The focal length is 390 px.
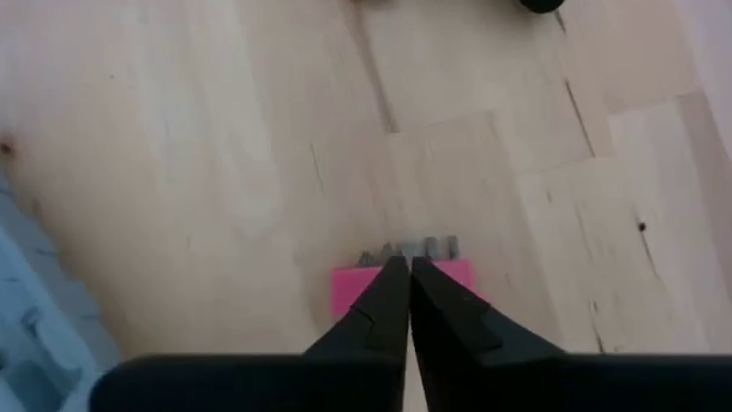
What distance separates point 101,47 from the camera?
15.3 cm

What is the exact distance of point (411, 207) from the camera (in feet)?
0.490

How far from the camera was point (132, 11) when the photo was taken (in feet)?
0.510

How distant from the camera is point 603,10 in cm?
16.2

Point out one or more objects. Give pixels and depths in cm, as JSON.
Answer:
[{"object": "small pink bit holder", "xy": [348, 286], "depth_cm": 13.9}]

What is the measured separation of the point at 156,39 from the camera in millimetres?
154

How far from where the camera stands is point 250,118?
0.497 ft

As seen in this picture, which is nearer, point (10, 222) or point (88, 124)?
point (10, 222)

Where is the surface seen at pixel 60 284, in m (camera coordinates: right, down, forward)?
(-0.096, 0.025, 0.123)

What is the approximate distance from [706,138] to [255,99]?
7.22 inches

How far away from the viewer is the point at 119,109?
0.150 metres

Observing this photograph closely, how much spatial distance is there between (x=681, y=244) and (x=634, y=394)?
0.152 metres

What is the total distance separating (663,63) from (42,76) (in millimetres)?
250

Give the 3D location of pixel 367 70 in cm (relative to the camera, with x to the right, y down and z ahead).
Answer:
(0.1, -5.4, 15.6)

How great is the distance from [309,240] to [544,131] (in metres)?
0.102

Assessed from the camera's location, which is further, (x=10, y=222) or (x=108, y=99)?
(x=108, y=99)

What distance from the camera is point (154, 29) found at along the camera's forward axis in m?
0.155
